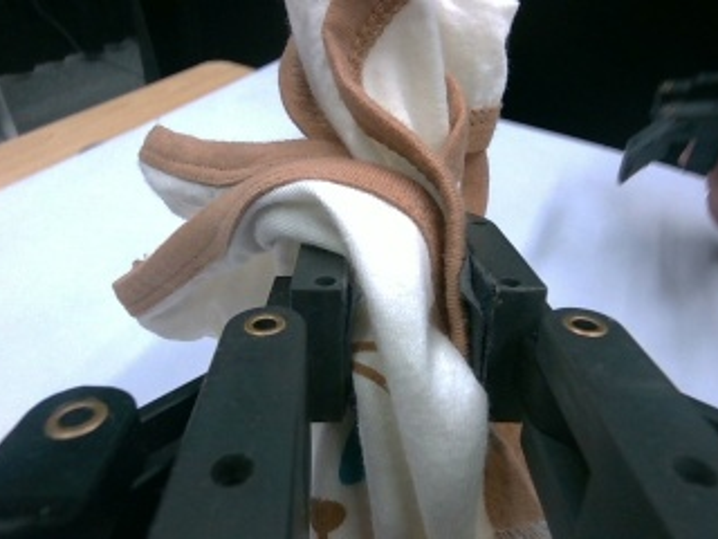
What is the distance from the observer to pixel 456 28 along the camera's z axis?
11.9 centimetres

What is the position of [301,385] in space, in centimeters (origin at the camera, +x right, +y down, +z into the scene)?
(-0.8, 1.5, 6.4)

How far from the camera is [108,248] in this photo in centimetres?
31.1

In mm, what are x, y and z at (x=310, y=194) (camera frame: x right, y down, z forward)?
(-10, -15, 97)

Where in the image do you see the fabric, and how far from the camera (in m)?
[391,225], 0.094 m

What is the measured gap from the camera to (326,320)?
0.278 ft

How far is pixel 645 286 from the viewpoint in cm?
33.1

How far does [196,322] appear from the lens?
0.513ft

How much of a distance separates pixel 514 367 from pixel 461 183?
55 mm

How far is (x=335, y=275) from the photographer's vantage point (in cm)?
8.9

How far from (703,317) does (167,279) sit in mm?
328

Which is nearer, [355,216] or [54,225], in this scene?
[355,216]

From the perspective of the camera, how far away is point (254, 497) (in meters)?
0.05

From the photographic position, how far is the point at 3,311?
265mm

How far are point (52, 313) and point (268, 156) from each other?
206 mm

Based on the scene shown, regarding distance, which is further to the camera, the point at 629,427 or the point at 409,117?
the point at 409,117

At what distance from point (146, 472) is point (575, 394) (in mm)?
59

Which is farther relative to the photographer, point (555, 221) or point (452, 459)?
point (555, 221)
